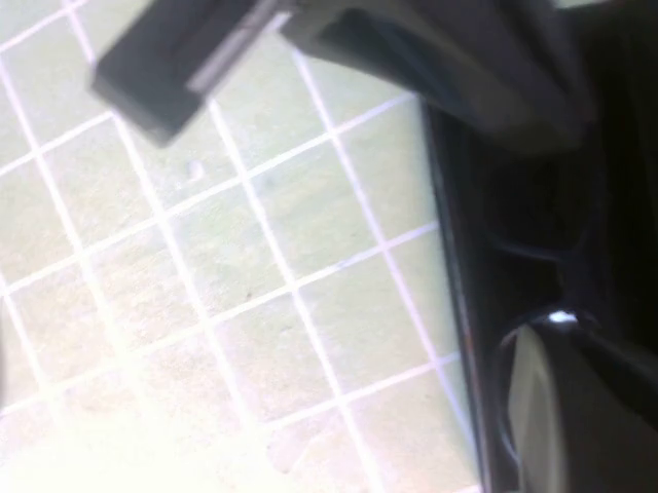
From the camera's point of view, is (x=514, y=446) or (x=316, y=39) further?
(x=514, y=446)

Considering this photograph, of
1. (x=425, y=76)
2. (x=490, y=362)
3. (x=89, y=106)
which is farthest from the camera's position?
(x=89, y=106)

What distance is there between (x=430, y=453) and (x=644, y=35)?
0.16 metres

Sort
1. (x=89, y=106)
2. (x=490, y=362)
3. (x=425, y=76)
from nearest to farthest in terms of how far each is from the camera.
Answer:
(x=425, y=76)
(x=490, y=362)
(x=89, y=106)

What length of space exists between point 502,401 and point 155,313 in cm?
14.0

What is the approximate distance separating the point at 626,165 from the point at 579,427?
6.10 inches

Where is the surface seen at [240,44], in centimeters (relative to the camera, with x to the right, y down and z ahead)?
(-1.8, -4.6, 13.2)

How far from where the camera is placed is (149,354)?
25.8 cm

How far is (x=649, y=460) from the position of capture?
0.235ft

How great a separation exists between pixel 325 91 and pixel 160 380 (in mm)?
134

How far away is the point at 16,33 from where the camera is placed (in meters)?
0.27

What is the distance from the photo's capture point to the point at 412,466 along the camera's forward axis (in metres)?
0.24

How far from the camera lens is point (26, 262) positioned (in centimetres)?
27.0

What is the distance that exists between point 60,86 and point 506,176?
18.6 centimetres

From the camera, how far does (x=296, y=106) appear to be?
24.1 cm

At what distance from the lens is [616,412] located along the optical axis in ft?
0.28

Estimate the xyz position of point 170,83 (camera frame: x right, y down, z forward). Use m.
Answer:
(-0.031, -0.035, 0.124)

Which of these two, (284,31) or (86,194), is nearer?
(284,31)

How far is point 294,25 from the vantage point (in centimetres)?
14.3

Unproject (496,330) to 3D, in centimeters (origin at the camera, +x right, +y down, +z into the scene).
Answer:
(6.0, 2.5, 22.3)

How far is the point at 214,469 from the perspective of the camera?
0.835 feet

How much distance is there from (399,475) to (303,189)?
0.12 metres

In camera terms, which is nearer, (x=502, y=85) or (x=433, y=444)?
(x=502, y=85)
